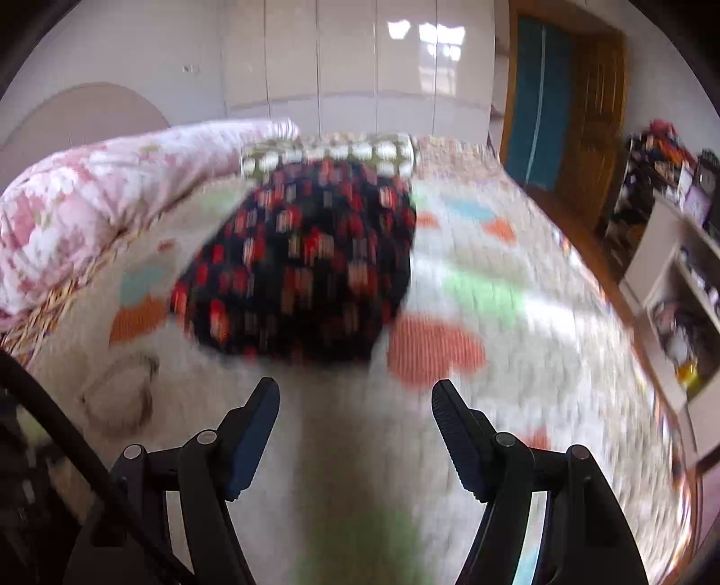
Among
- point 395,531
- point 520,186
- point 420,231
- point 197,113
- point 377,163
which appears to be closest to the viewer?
point 395,531

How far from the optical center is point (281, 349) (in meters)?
0.220

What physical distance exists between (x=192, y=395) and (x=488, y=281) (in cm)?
34.9

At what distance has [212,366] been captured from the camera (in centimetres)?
23.2

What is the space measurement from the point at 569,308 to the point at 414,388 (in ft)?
0.767

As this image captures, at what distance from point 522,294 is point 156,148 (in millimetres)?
823

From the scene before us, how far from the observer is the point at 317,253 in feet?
0.716

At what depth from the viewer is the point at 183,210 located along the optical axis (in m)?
0.552

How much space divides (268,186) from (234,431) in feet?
0.938

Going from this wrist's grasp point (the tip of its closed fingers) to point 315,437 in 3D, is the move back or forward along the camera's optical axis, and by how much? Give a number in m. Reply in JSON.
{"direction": "forward", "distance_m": 0.058}

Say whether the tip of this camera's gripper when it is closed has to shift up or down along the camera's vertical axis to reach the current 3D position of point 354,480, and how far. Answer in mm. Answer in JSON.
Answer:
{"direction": "down", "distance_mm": 81}

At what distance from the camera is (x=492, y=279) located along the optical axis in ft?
1.050

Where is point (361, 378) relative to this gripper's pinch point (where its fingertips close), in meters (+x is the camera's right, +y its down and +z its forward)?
(0.004, 0.021, 0.096)

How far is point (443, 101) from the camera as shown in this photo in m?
1.568

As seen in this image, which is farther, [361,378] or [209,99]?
[209,99]

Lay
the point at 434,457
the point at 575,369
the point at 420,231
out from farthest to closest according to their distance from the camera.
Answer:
the point at 420,231, the point at 575,369, the point at 434,457

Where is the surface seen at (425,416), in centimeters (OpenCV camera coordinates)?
(5.4, 8.3, 19.8)

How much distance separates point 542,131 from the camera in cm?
204.5

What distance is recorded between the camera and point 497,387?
0.212 metres

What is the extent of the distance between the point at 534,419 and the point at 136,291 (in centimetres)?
51.9

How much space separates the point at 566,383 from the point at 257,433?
0.884 feet

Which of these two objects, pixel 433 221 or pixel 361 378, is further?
pixel 433 221

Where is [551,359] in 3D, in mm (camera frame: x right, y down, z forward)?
(198, 51, 226)

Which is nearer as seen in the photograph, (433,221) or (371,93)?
(433,221)

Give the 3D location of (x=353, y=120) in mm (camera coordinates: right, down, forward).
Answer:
(-10, -1453, 1782)

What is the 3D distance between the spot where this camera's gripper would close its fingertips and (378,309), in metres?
0.080

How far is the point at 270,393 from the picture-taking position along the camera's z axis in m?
0.099
